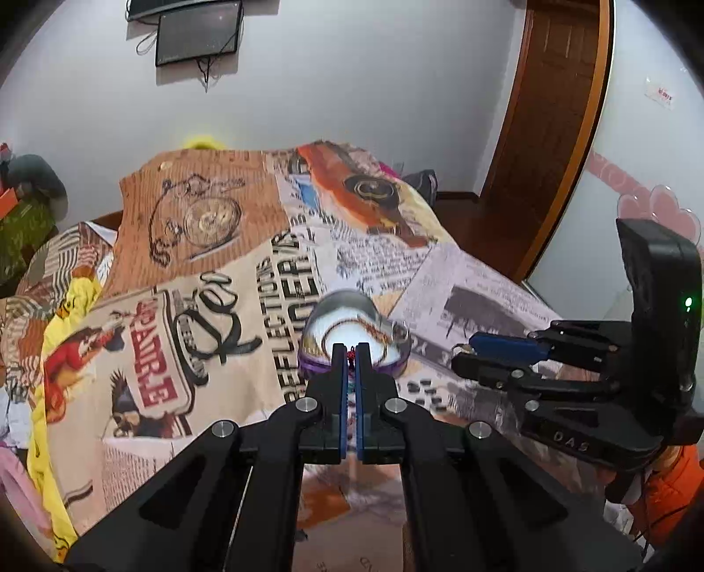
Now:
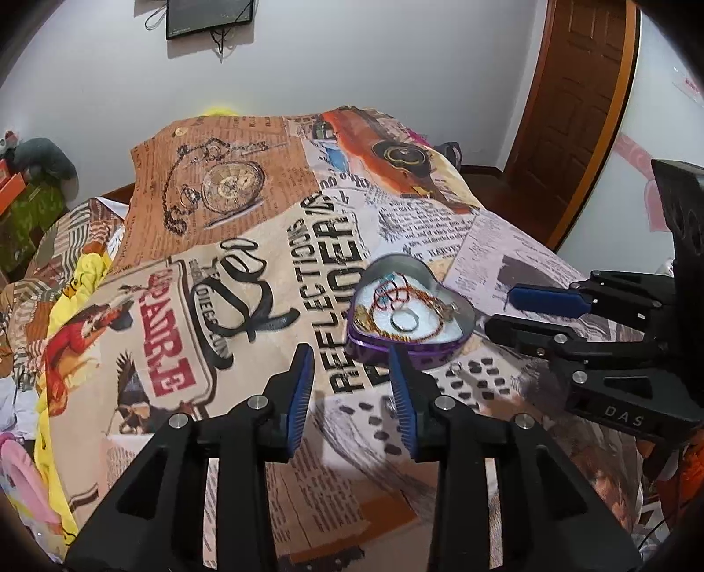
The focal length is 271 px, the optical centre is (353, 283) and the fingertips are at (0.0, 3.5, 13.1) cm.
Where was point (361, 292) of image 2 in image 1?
[313, 324]
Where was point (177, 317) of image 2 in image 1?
[162, 341]
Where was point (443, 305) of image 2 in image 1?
[383, 334]
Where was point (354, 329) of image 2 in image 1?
[304, 355]
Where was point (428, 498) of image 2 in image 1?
[360, 493]
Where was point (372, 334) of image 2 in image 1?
[320, 359]
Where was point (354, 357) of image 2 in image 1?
[305, 377]
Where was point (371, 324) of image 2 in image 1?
[319, 350]
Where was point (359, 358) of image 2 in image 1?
[309, 379]
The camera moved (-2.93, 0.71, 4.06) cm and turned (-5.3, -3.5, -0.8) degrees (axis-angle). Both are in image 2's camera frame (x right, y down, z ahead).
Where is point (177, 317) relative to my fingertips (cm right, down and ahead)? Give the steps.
In image 1: (162, 341)
Lens distortion: too large to triangulate
Estimated depth: about 20.1 cm
Right of the camera: about -15.5 cm
Down from the camera: about 3.0 cm
From the fingertips = (right, down, depth) - fingertips = (-15.5, 3.0, 20.1) - (0.0, 3.5, 13.1) = (-15.5, -0.5, 7.0) cm
Would the fingertips close on that exact spot? no
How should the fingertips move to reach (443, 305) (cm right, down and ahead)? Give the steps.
In image 1: (383, 334)
Lens distortion: too large to triangulate
Estimated depth: about 21.2 cm
Right of the camera: about 7.3 cm
Down from the camera: about 1.8 cm
From the fingertips = (right, down, depth) - fingertips = (7.3, 1.8, 21.2) - (0.0, 3.5, 13.1) = (7.3, -1.7, 8.1) cm
Would the fingertips close on that exact spot? no
